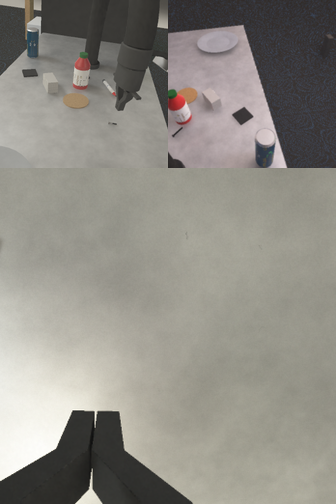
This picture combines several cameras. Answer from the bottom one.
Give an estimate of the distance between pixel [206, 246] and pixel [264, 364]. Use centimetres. My estimate is 9.5 centimetres.
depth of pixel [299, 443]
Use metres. The depth is 0.304 metres.
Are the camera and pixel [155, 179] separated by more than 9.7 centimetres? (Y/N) Y
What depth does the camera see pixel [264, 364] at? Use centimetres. Maybe 27.1 centimetres.
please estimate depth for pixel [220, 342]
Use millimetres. Around 260 millimetres.
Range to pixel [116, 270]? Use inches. Roughly 9.1 inches.
